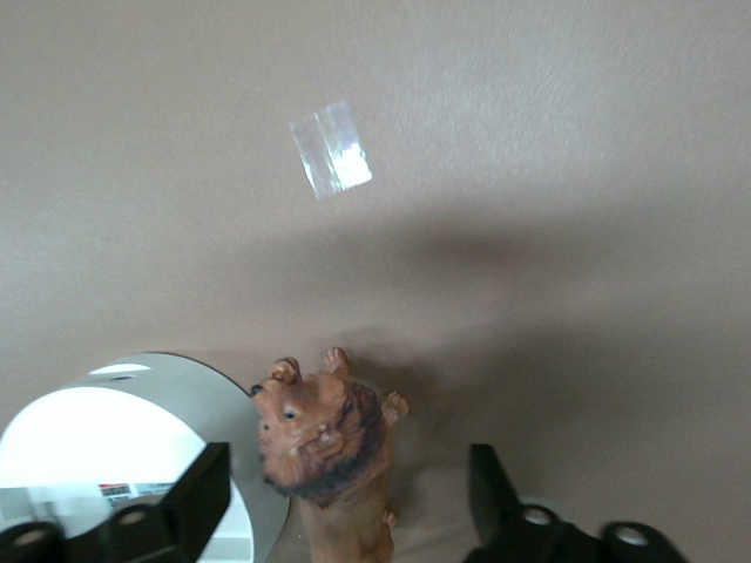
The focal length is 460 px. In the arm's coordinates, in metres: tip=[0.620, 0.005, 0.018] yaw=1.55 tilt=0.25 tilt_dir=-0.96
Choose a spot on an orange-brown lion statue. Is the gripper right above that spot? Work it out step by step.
Orange-brown lion statue: at (329, 452)
Where the gripper would land: (350, 458)
Offset right in the image ≈ 0.005 m (as if seen from straight overhead; perspective puts the point's pixel left of the landing spot)
Offset up in the image ≈ 0.028 m
Image right, in the arm's axes = (cos(yaw), sin(yaw)) = (cos(1.55), sin(1.55)) = (0.021, 1.000)
Image up, in the arm's axes = (-sin(yaw), cos(yaw)) = (-1.000, 0.021)
Move = offset right × image right + offset up × image up = 0.005 × (0.021, 1.000) + 0.028 × (-1.000, 0.021) = (-0.028, 0.006) m
Goal = tip + move = (0.620, 0.005) + (-0.028, 0.006) = (0.592, 0.011) m
Length of the move = √((-0.028)² + 0.006²) = 0.029 m
Lined up (within 0.02 m)? 0.029 ≥ 0.02, so no
